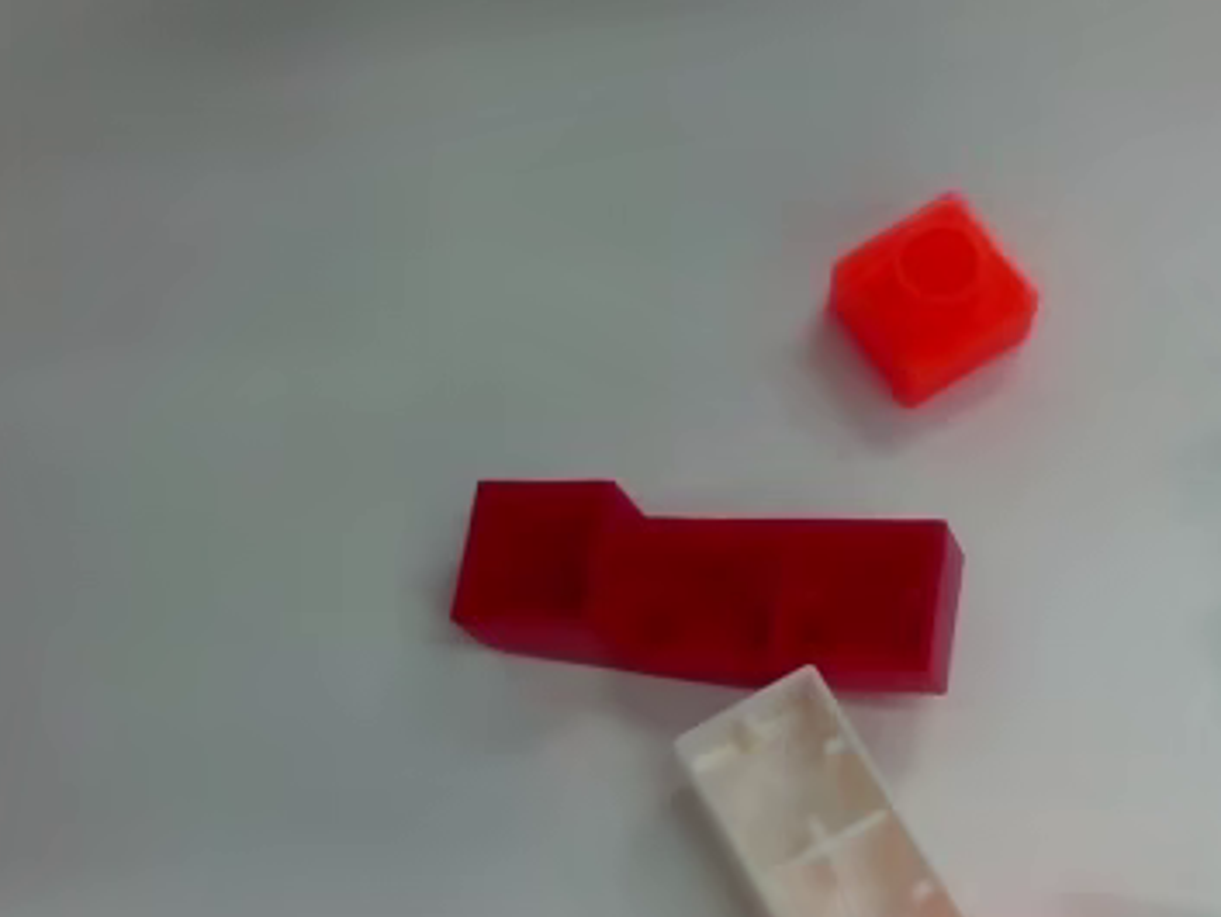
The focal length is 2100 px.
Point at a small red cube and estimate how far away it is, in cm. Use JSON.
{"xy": [932, 295], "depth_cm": 21.8}
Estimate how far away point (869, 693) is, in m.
0.214
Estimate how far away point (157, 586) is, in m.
0.225
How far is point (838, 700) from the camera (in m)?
0.214
